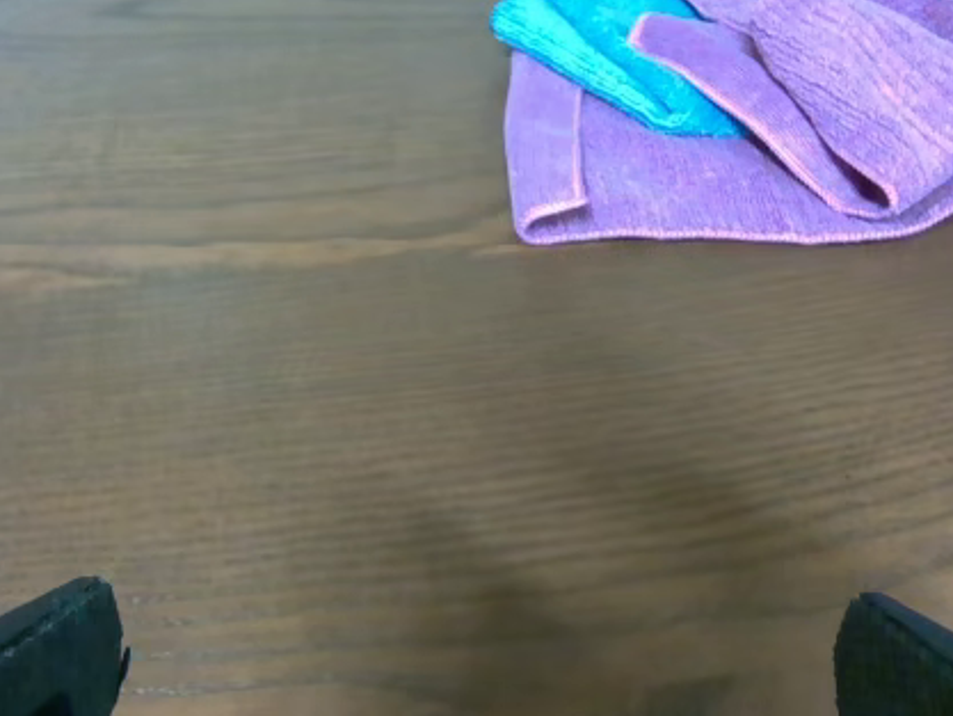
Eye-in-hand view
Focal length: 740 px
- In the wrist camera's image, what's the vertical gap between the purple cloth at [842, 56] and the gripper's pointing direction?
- Up 0.064 m
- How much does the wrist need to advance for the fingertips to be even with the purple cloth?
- About 0.282 m
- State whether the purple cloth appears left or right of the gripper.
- Right
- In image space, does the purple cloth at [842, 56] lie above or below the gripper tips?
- Above
